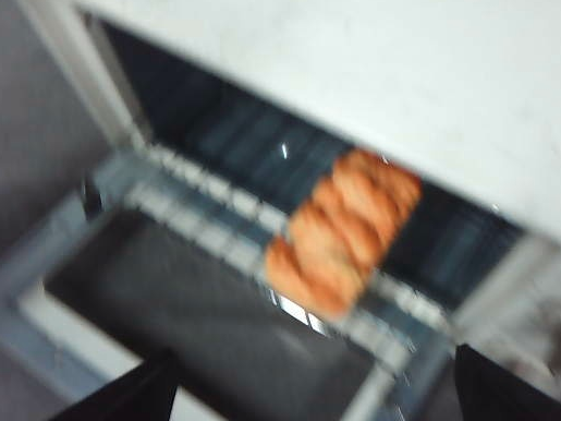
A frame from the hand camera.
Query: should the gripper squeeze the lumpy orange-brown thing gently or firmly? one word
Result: gently
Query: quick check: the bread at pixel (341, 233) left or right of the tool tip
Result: right
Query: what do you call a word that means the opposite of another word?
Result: it's called an antonym.
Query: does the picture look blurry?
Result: yes, the whole picture is pretty blurry.
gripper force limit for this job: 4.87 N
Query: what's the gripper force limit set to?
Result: 4.87 N
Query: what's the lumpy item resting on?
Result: a grey metal frame
